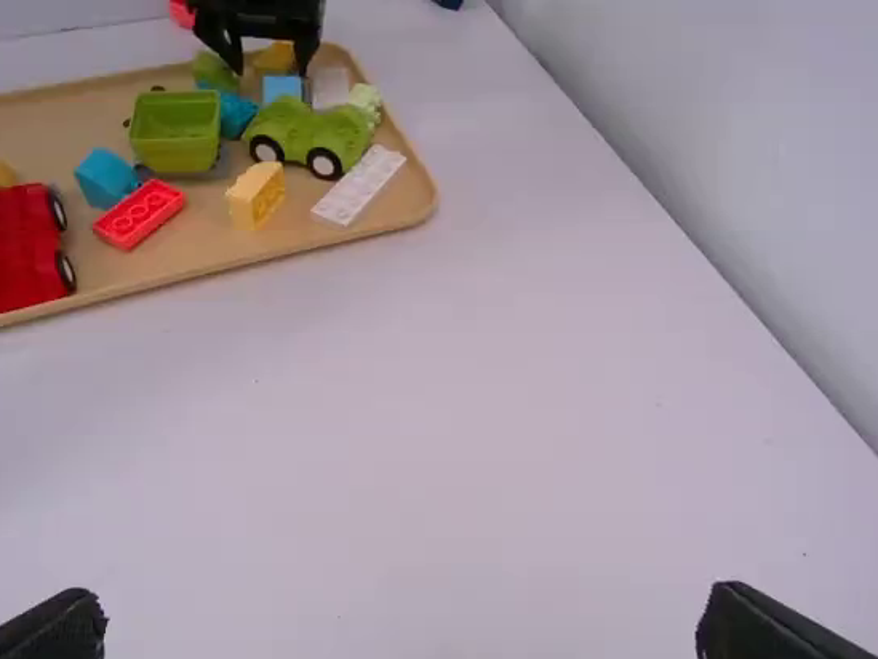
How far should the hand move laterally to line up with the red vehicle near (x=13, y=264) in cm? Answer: left: 25.3
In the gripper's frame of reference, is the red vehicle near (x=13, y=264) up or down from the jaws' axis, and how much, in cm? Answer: down: 2.9
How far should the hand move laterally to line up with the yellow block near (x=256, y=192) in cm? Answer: left: 10.7
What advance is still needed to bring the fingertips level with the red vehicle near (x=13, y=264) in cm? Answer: 32.6
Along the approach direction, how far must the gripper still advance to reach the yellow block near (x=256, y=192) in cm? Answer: 39.5
